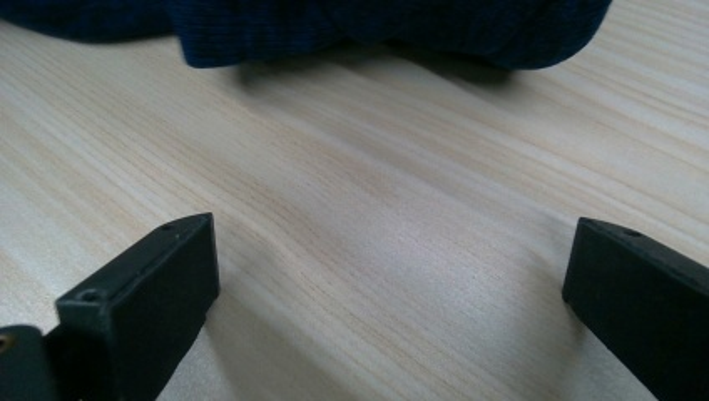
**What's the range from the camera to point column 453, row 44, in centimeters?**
12.4

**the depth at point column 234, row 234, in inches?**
4.2

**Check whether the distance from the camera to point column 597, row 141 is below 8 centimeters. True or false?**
False.

